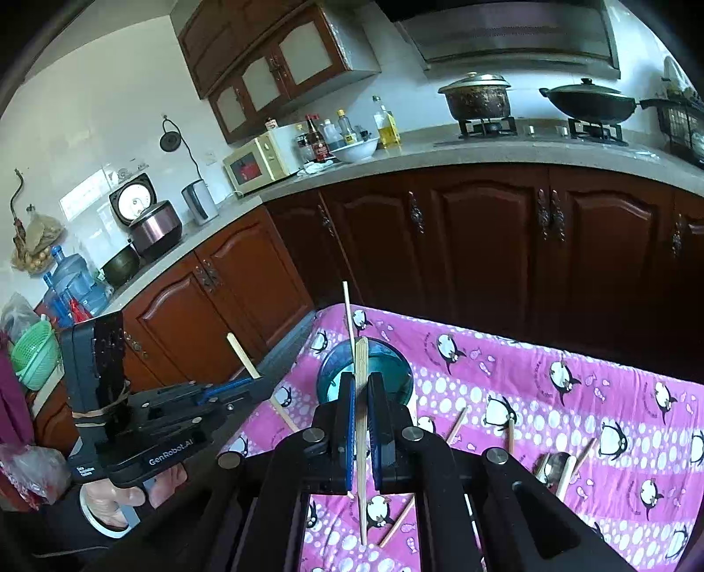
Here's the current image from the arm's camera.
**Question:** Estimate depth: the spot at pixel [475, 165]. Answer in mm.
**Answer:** It's 597mm away.

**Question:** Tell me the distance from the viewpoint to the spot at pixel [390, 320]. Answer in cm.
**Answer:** Maybe 51.0cm.

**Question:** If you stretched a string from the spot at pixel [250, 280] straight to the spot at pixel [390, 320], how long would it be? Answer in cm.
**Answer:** About 94.3cm, straight-line.

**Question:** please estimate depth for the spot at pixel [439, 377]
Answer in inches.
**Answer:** It's roughly 16.7in from the lens.

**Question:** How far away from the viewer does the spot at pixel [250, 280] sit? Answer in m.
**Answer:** About 1.241m.

